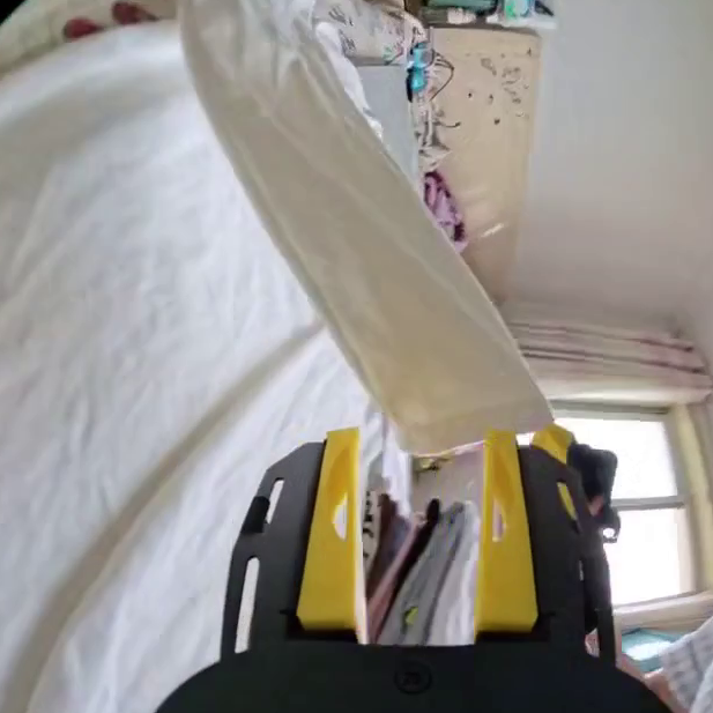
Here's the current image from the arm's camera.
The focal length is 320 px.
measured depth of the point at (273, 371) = 21 centimeters
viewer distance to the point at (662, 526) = 110 centimeters
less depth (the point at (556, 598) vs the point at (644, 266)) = the point at (556, 598)
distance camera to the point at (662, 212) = 117 centimeters
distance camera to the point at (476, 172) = 134 centimeters
